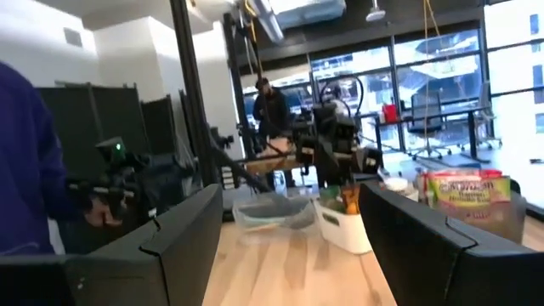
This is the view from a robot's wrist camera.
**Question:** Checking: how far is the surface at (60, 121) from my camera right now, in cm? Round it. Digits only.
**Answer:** 257

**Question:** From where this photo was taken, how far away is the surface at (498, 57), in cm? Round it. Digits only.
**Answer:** 436

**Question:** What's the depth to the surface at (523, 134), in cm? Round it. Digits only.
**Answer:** 438

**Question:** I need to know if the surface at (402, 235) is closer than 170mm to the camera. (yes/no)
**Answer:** yes

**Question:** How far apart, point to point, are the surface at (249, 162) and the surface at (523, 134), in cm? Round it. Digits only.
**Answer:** 487

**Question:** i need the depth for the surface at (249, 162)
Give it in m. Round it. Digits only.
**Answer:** 1.91

